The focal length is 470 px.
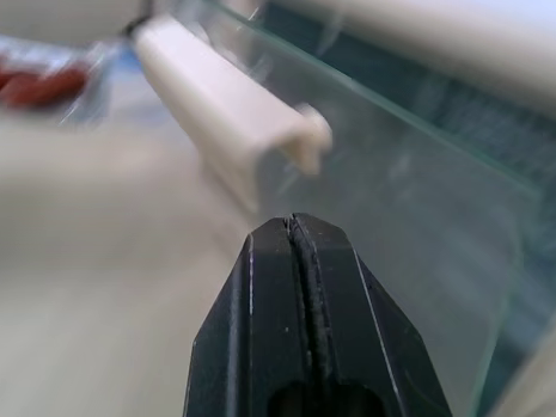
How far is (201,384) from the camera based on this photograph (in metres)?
0.06

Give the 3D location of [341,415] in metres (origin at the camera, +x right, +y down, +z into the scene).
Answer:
(0.008, 0.026, 0.060)

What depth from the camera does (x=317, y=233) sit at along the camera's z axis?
0.08 m

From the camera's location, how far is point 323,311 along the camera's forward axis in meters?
0.07

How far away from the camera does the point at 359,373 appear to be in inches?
2.28

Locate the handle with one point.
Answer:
(217, 86)

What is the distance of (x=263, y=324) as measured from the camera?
64mm

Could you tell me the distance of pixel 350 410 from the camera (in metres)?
0.06

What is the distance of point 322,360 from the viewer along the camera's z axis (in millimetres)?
60

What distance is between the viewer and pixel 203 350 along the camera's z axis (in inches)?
2.62
